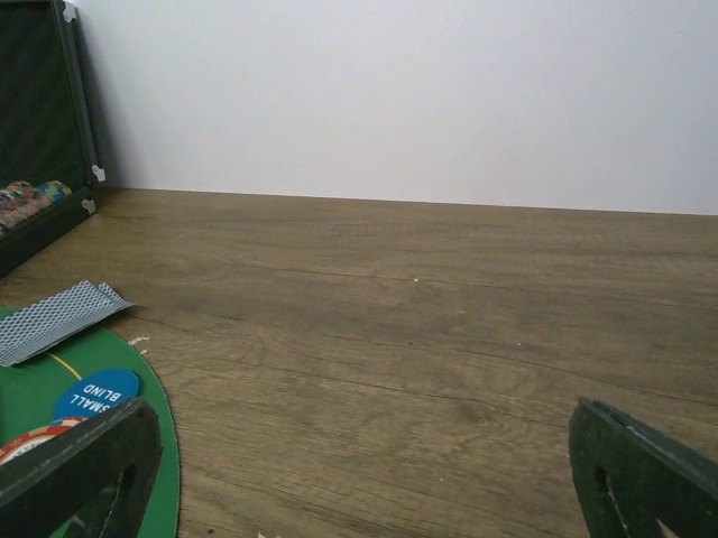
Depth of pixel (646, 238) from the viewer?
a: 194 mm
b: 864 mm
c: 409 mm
c
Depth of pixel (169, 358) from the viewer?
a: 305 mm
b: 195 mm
a
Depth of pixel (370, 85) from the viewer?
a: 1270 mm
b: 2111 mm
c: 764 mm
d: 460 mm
d
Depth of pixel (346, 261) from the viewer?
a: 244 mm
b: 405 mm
b
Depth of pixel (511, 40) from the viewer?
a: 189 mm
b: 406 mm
b
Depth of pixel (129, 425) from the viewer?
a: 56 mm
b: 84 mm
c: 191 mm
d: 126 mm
b
